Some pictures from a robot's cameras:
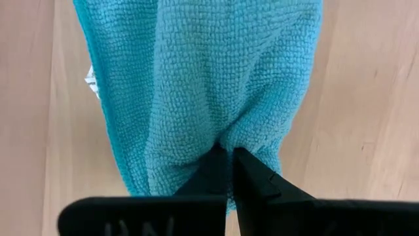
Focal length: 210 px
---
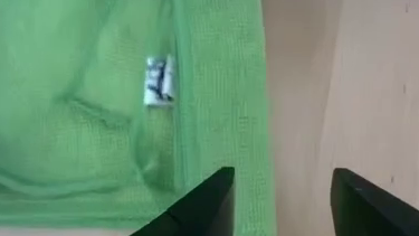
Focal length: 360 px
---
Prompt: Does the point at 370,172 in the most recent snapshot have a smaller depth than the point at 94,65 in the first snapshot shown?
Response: no

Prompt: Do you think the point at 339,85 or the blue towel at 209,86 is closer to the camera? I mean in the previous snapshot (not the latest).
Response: blue towel at 209,86

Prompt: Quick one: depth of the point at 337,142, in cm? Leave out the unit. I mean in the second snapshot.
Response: 16.4

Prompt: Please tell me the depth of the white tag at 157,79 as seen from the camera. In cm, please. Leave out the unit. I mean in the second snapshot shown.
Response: 16.7

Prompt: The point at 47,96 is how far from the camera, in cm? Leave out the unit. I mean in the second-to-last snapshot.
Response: 9.4

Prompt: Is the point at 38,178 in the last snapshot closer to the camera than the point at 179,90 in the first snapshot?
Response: no

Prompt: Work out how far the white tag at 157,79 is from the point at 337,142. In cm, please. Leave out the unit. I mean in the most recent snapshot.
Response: 8.8

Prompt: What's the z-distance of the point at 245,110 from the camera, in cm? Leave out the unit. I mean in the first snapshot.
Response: 9.9

